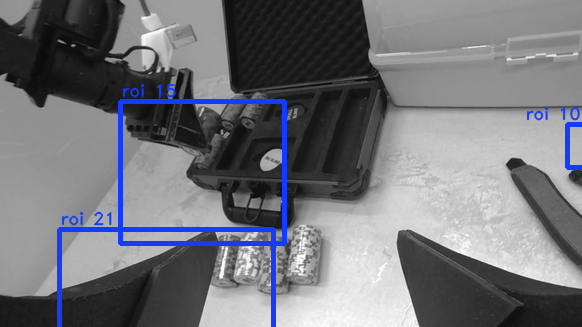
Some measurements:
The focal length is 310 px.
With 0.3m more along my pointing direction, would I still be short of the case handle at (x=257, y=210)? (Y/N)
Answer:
N
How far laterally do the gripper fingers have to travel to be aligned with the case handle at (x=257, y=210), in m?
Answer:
0.081 left
